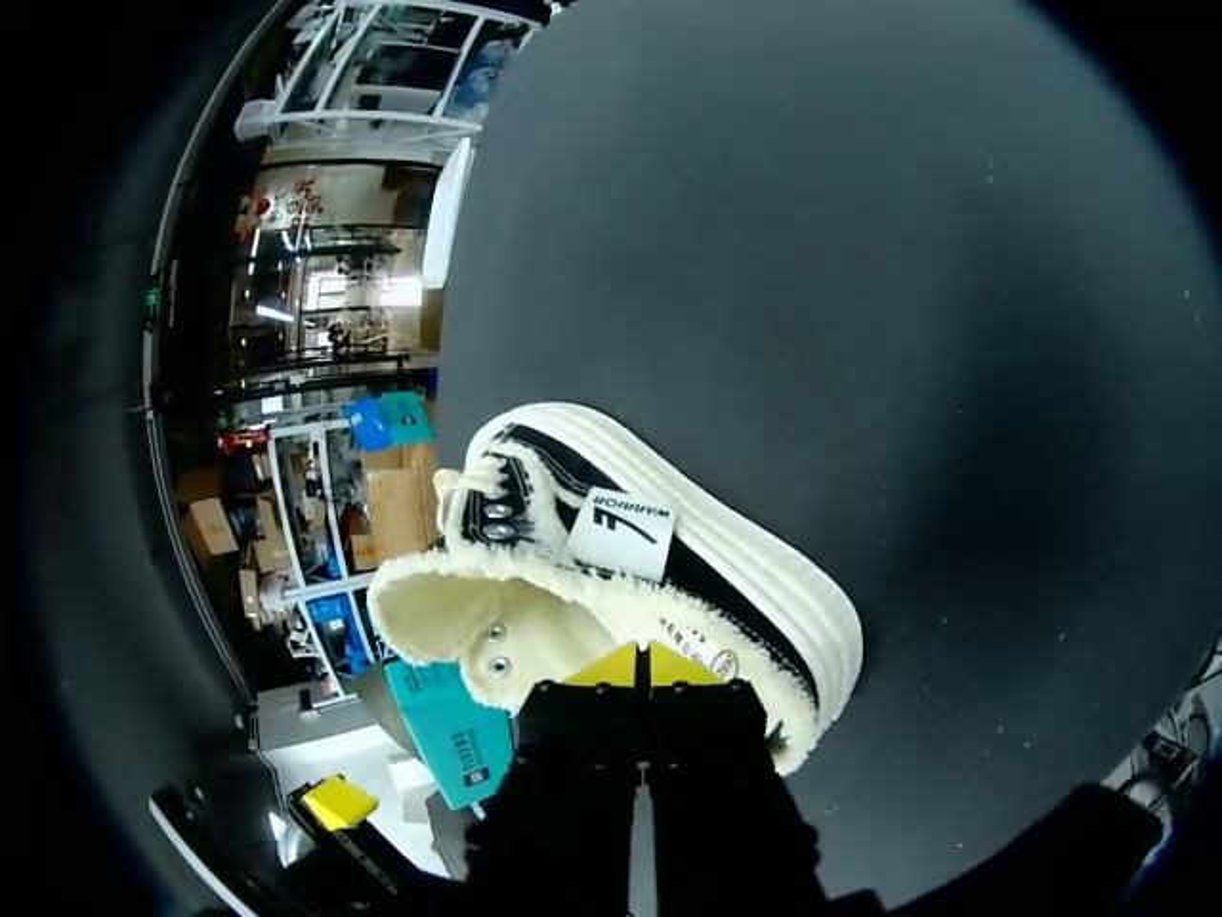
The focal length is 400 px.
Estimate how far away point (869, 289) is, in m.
0.106
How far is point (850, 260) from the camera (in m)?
0.108
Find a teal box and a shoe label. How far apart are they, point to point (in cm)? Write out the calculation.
Teal box: pixel (464, 740), depth ≈ 43.8 cm
Shoe label: pixel (621, 533), depth ≈ 13.8 cm
Offset in the image plane ≈ 40.7 cm
Depth offset = 43.8 - 13.8 = 30.0 cm
Straight-line distance = sqrt(offset in the image plane^2 + depth offset^2) = sqrt(40.7^2 + 30.0^2) = 50.6 cm
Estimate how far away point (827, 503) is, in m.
0.132
